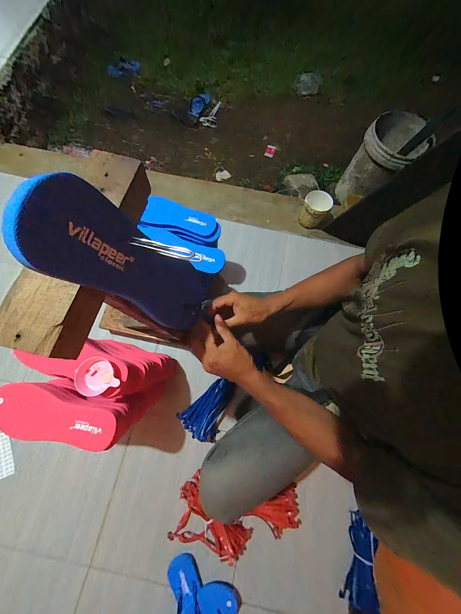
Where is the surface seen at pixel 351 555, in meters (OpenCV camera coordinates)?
(0.349, 0.719, 0.574)

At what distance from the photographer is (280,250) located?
829 mm

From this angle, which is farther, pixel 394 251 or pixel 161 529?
pixel 161 529

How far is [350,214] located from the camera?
2.294 ft

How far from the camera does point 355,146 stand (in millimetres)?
1301

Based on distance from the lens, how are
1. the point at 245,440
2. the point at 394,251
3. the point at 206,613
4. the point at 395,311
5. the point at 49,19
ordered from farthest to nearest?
the point at 49,19 → the point at 206,613 → the point at 245,440 → the point at 394,251 → the point at 395,311

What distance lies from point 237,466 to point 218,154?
5.483ft

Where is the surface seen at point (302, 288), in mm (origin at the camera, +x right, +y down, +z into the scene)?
(139, -35, 380)

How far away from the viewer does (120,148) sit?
1401mm

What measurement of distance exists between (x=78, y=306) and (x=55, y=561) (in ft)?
2.862

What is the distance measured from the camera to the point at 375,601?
1.678ft

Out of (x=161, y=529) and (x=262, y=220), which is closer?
(x=161, y=529)

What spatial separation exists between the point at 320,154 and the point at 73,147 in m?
1.664

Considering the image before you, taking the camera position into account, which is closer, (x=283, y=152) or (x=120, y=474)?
(x=120, y=474)

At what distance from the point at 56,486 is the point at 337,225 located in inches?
51.31

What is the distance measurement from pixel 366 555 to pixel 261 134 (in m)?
2.125

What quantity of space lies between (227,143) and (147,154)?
0.559 m

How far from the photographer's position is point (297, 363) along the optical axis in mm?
493

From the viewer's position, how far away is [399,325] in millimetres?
215

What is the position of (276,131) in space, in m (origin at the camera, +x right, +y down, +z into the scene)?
(0.325, -1.238, 1.398)

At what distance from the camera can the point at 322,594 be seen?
566 mm

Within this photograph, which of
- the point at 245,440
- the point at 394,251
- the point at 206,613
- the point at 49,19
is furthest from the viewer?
the point at 49,19

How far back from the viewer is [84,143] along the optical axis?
54.70 inches
